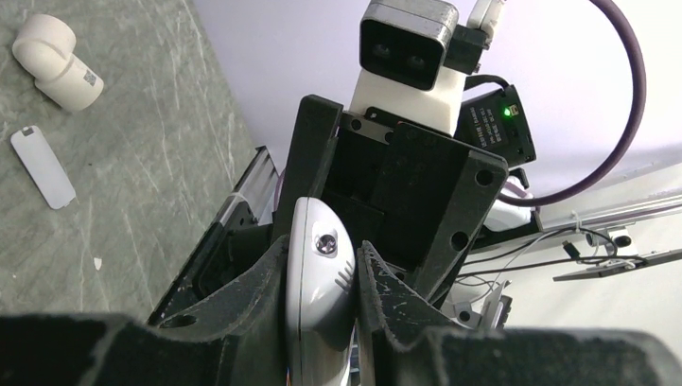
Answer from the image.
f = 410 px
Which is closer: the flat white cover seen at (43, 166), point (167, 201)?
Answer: the flat white cover seen at (43, 166)
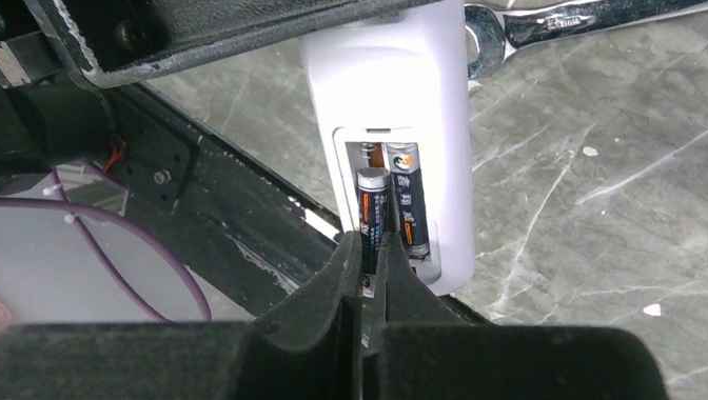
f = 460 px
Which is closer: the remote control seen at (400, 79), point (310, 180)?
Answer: the remote control seen at (400, 79)
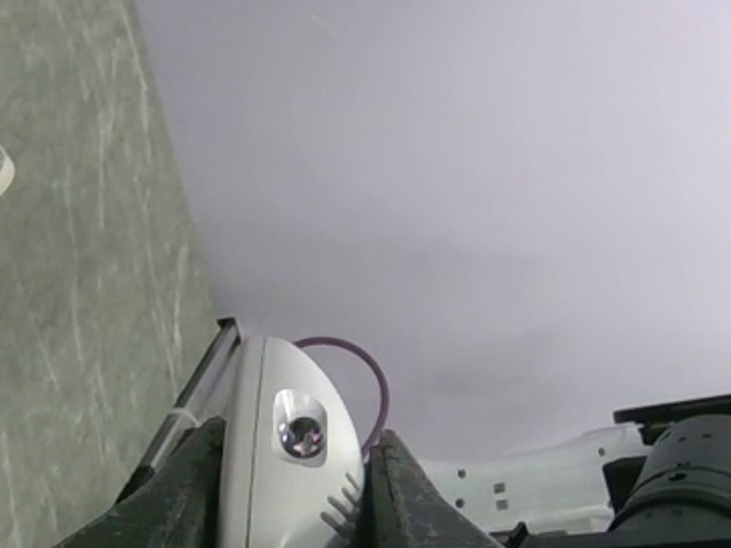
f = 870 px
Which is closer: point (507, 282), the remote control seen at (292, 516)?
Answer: the remote control seen at (292, 516)
